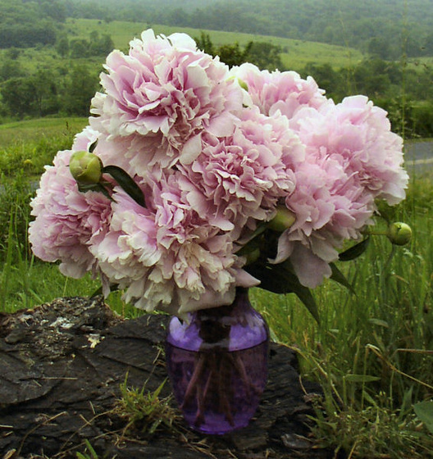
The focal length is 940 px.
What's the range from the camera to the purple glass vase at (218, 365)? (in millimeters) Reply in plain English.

Relative to the camera, the purple glass vase at (218, 365) sits at a depth of 1178 mm.

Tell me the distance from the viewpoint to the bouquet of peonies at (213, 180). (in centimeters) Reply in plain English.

From where the picture was taken, the bouquet of peonies at (213, 180) is about 102.0 cm away.

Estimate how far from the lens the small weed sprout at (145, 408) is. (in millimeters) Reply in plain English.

The z-distance from the camera to the small weed sprout at (145, 408) is 1239 mm.

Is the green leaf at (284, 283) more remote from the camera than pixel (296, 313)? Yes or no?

No.

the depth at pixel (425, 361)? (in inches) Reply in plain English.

The range from the camera to pixel (425, 361) is 56.4 in.

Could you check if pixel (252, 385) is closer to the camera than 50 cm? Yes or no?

No.

